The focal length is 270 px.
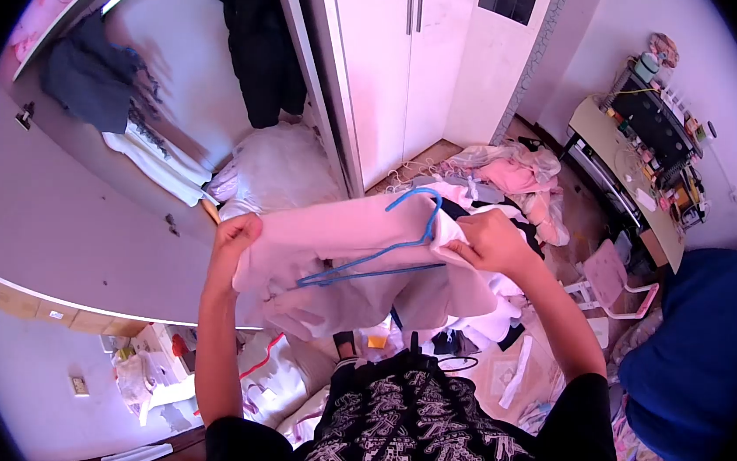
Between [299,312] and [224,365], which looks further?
[299,312]

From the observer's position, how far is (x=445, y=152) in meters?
2.015

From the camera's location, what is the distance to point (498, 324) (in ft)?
4.479

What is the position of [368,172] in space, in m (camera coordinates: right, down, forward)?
(-0.001, -0.332, 1.530)

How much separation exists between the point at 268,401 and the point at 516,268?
132.9 centimetres

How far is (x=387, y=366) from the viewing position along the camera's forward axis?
497 mm

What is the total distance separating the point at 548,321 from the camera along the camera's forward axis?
0.329m

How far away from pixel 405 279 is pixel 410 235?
0.671 feet

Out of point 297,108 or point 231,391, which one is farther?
point 297,108

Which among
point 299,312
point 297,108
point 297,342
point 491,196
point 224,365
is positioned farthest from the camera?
point 491,196

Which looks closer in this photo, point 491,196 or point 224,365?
point 224,365

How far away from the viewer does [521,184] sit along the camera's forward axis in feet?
5.195

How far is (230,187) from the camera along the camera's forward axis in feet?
4.528

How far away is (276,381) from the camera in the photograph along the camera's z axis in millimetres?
1120

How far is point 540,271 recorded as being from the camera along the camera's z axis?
1.083 feet

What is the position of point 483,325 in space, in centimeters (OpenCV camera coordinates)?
(64.3, 53.0, 134.8)

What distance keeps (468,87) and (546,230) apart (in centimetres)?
108.5

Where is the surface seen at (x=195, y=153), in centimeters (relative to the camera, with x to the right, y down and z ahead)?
(-94.6, -42.7, 121.1)

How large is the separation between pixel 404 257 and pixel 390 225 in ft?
0.186

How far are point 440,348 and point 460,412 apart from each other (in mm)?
1287

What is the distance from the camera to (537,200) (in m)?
1.531

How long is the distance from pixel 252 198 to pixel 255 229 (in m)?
1.264

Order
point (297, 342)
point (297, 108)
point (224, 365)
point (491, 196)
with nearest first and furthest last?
point (224, 365), point (297, 108), point (297, 342), point (491, 196)
